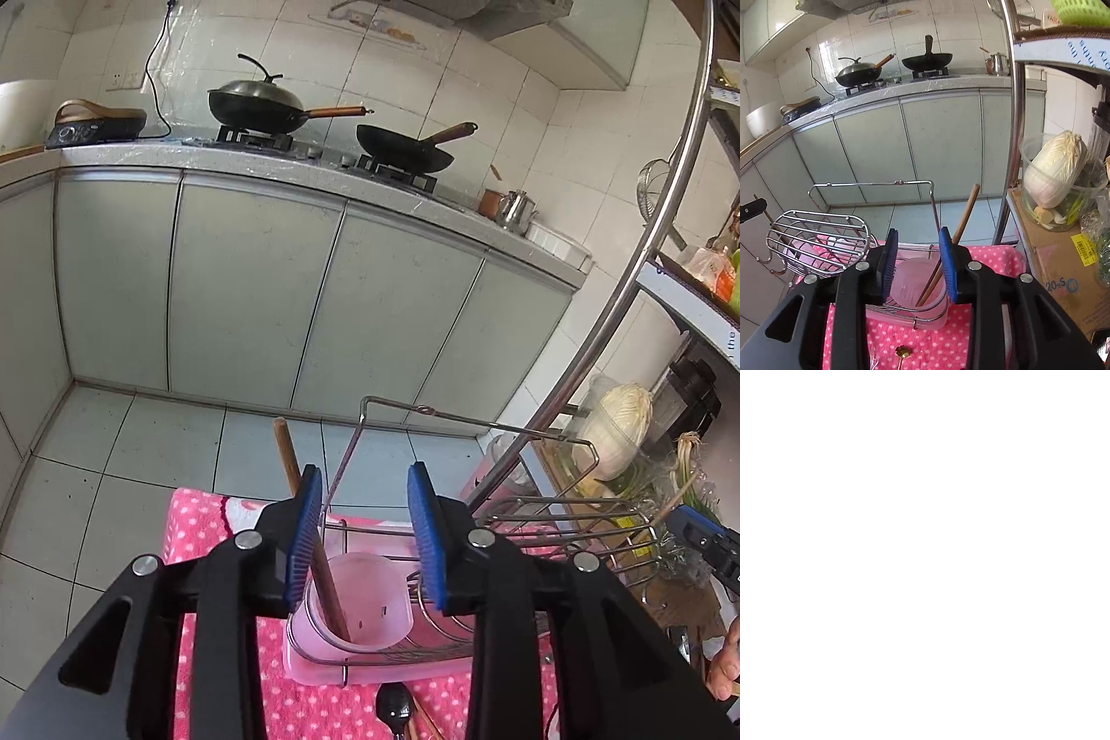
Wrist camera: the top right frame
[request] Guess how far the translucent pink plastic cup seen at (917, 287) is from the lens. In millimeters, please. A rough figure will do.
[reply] That's 163 mm.
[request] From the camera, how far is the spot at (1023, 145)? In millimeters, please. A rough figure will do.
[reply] About 361 mm.
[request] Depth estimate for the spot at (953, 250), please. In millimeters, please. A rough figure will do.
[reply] 95 mm, roughly.
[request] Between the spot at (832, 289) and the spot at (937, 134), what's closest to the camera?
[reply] The spot at (832, 289), it seems.
